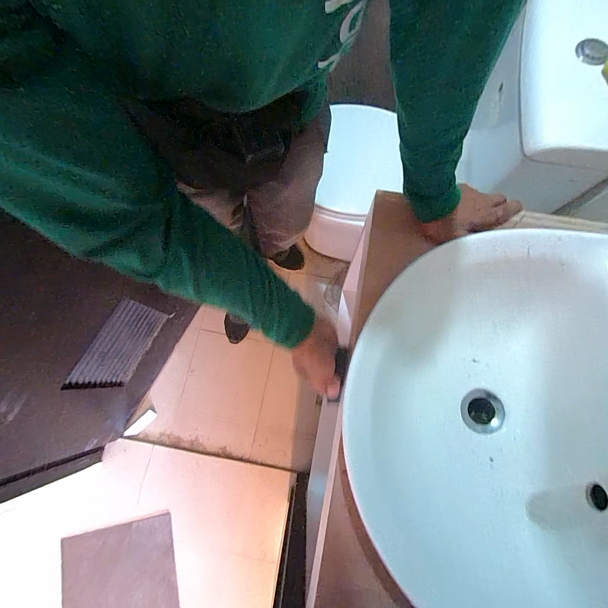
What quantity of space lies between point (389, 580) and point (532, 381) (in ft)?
1.062

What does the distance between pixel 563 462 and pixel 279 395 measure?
0.875 m

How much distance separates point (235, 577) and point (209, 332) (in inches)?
31.95

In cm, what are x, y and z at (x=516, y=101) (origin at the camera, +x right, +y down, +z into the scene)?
(38.6, -36.7, 54.9)

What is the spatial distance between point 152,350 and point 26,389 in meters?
0.414

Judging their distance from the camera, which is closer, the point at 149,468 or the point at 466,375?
the point at 466,375

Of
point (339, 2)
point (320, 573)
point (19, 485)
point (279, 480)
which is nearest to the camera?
point (339, 2)

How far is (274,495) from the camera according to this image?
102.9cm

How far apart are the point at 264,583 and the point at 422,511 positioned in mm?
901

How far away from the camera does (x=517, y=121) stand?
1.779ft

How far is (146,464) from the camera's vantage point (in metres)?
1.069

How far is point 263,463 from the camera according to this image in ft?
3.518

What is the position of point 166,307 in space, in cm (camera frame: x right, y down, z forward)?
(-44.6, 1.1, 98.5)

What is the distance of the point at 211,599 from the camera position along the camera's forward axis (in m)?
0.964

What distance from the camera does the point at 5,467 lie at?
712mm

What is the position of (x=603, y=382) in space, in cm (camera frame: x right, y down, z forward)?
(35.3, 9.2, 35.6)

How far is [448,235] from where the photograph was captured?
0.448m

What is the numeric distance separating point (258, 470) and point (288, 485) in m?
0.115

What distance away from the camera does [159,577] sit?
0.973 m

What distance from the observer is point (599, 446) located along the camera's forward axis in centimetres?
34.9

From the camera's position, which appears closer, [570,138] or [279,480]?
[570,138]

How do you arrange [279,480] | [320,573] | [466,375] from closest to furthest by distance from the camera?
[320,573]
[466,375]
[279,480]

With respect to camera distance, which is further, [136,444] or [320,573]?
[136,444]
